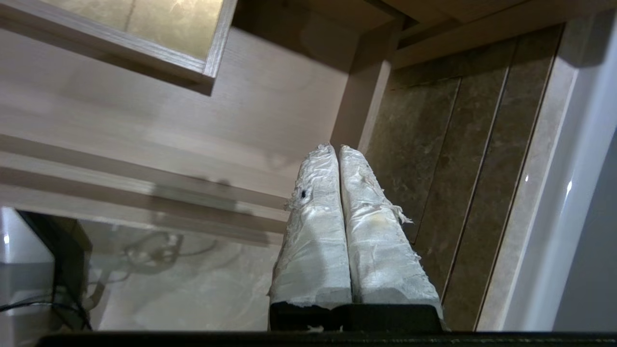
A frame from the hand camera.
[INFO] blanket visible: False
